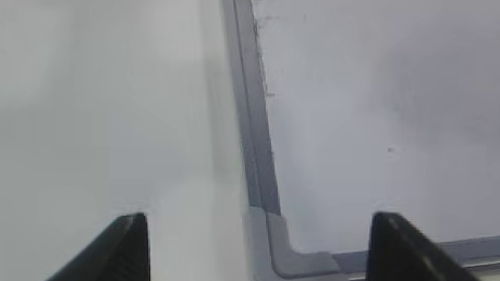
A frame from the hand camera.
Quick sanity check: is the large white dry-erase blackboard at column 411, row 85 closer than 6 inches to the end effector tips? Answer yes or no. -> no
